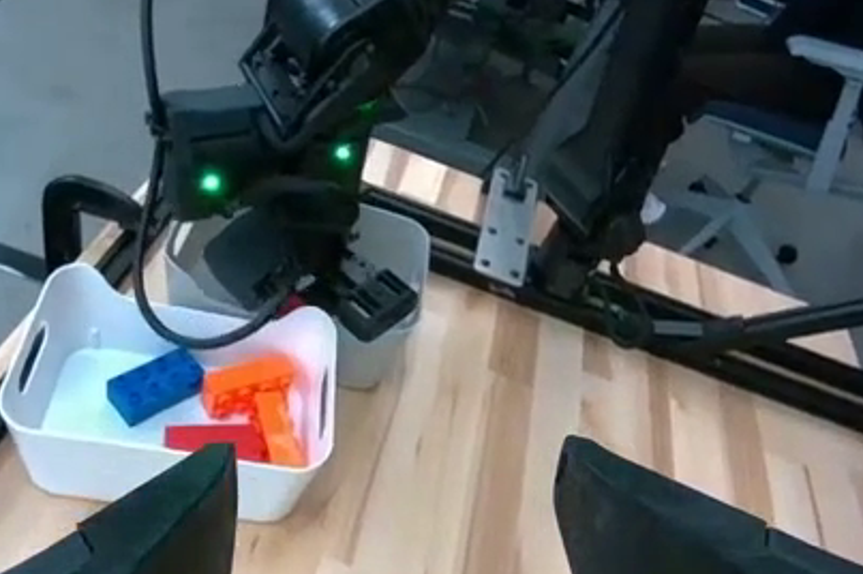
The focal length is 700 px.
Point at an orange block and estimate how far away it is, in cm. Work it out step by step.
Position in the image: (234, 382)
Edges: (202, 399), (295, 373)
Size in the image = sqrt((295 - 202)^2 + (399 - 373)^2) = 97 px
Actual size: about 6.9 cm
Distance = focal length * actual size / size in the image = 700 * 6.9 / 97 = 49.8 cm
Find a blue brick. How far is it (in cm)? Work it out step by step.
Position in the image: (163, 382)
Edges: (114, 406), (197, 365)
Size in the image = sqrt((197 - 114)^2 + (406 - 365)^2) = 93 px
Actual size: about 6.4 cm
Distance = focal length * actual size / size in the image = 700 * 6.4 / 93 = 48.2 cm
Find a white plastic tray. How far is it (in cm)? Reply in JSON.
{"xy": [93, 457], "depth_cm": 40.9}
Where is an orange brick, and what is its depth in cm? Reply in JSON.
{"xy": [273, 423], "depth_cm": 48.0}
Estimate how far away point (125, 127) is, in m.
2.072
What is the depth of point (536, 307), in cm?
67.1
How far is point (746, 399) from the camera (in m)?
0.662
